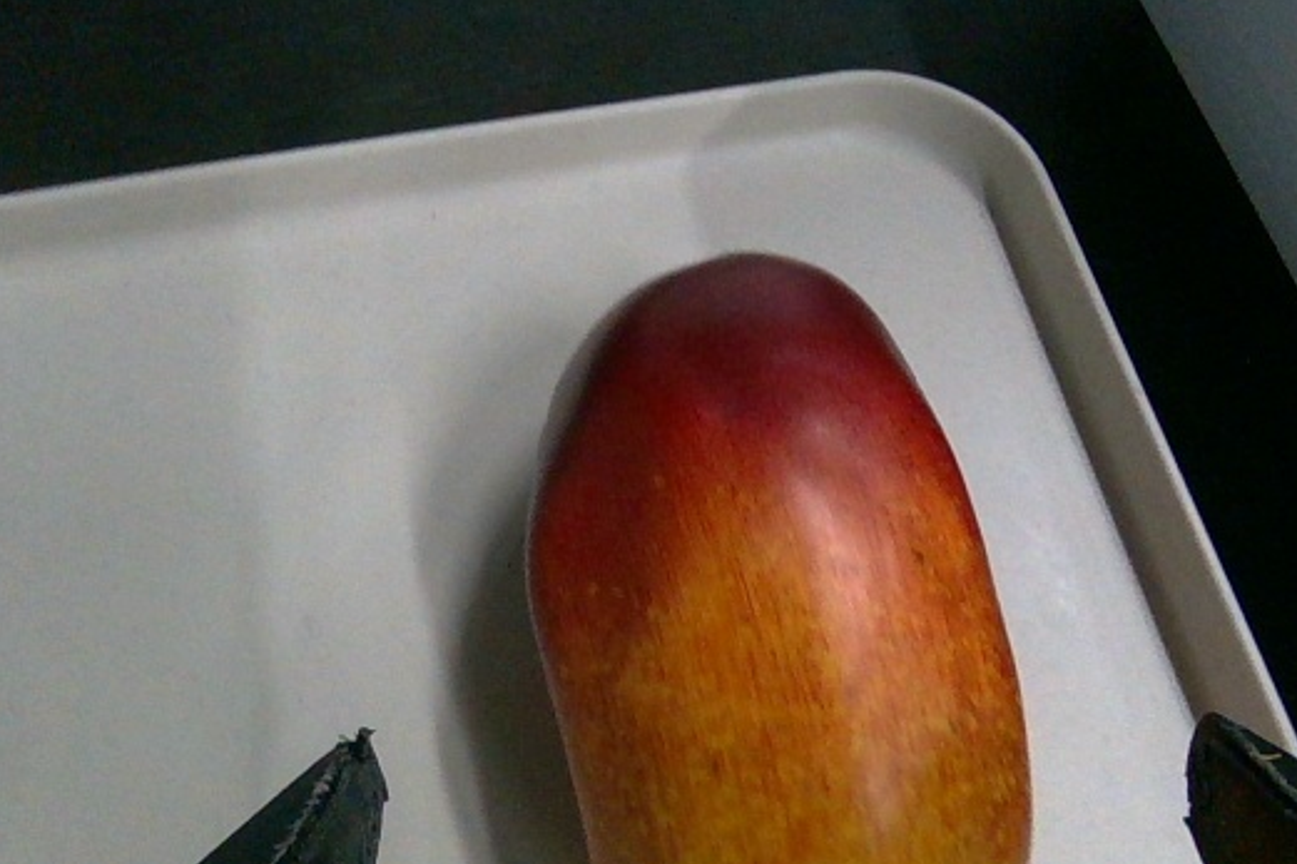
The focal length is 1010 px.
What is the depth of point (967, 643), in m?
0.116
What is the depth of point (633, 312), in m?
0.142
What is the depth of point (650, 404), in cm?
12.5
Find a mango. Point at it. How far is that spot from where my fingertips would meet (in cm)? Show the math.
Where the fingertips would meet: pixel (780, 751), depth ≈ 10.0 cm
Mango: pixel (777, 651), depth ≈ 10.9 cm
Forward = object depth - fingertip depth = 10.9 - 10.0 = 0.9 cm
Right of the fingertips ≈ 0.0 cm
Down from the fingertips ≈ -0.9 cm
Total distance = √(forward² + right² + down²) = √(0.9² + 0.0² + (-0.9)²) = 1.3 cm
